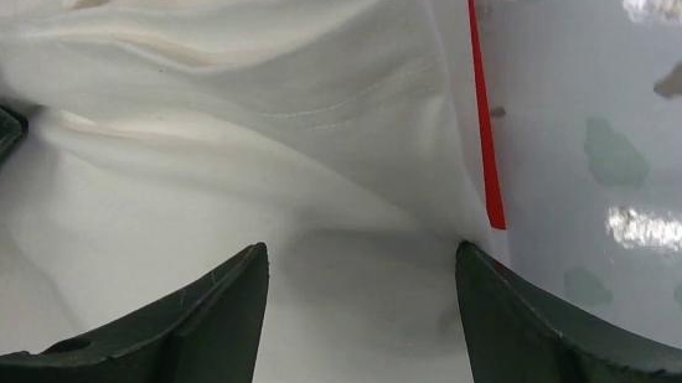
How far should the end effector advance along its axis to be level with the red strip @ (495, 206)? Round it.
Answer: 1 centimeter
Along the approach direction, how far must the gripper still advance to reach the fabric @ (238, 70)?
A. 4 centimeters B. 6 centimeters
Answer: A
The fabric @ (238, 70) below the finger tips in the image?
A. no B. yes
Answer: A
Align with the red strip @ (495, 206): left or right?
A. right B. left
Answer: A
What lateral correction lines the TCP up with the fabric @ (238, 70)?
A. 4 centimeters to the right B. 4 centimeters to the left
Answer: B
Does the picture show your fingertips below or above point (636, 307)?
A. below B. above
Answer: B
